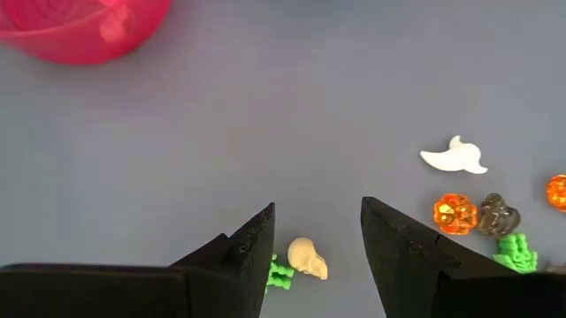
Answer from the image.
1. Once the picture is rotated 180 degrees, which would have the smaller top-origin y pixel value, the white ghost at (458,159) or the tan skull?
the tan skull
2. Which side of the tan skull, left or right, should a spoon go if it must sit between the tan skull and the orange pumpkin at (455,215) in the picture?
right
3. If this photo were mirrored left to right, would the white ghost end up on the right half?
no
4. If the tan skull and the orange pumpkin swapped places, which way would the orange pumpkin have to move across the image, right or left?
left
